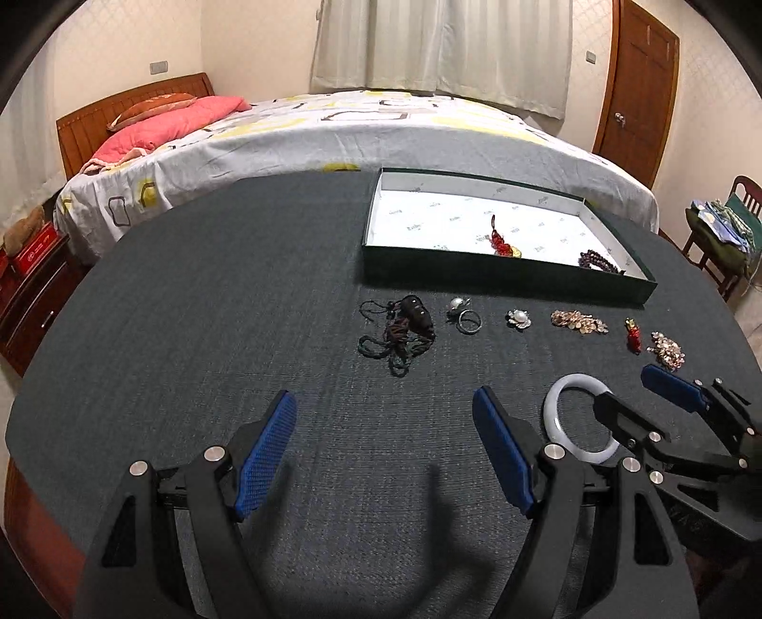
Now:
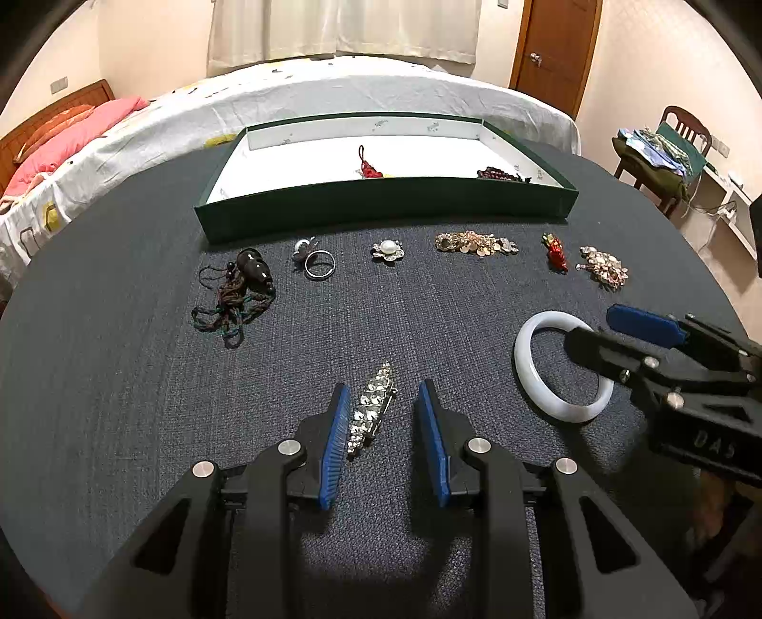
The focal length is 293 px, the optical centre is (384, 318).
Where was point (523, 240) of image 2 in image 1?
[611, 322]
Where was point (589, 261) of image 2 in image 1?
[657, 345]
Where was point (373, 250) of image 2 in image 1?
[507, 317]
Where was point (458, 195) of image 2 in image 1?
[571, 280]
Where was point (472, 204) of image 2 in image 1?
[578, 288]
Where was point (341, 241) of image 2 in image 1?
[482, 303]
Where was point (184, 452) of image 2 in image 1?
[346, 456]
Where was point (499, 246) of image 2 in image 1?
[595, 327]
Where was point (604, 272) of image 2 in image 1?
[666, 356]
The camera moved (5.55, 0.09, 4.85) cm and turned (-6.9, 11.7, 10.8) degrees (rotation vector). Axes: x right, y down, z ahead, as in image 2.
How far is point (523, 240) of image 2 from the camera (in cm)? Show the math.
In image 1: (611, 322)
Lens distortion: too large to triangulate
Estimated depth ≈ 21.0 cm
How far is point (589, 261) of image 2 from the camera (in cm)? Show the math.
In image 1: (657, 345)
Lens distortion: too large to triangulate
Estimated depth ≈ 19.4 cm
